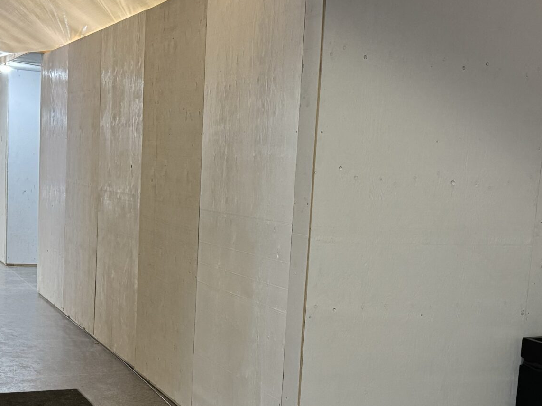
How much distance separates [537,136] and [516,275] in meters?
0.65

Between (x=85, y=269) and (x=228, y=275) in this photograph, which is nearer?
(x=228, y=275)

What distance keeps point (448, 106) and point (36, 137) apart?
8114mm

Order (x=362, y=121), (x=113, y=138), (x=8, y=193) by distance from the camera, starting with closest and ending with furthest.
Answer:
(x=362, y=121) → (x=113, y=138) → (x=8, y=193)

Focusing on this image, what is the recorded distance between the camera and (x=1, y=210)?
11.2m

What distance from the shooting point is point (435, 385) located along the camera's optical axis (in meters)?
3.74

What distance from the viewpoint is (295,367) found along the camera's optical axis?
351 centimetres

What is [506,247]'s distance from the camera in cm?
385

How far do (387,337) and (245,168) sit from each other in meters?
1.05

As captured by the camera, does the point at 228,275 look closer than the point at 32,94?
Yes

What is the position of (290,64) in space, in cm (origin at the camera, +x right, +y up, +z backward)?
(9, 57, -359)

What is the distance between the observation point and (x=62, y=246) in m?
7.63

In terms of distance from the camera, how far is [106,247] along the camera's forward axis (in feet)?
20.7

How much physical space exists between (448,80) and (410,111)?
230 mm

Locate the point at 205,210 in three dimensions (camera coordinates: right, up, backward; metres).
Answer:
(-0.34, -0.04, -4.48)

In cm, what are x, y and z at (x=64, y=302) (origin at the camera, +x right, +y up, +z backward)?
(-185, -90, -753)

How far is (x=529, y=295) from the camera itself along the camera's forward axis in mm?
3929

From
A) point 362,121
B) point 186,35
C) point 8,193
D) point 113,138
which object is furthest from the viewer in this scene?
point 8,193

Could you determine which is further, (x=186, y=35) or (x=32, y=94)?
(x=32, y=94)

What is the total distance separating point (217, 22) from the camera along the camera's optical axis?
4407mm

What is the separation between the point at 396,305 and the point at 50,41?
5.28m

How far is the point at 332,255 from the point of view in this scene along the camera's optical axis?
138 inches

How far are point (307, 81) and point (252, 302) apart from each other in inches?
41.9
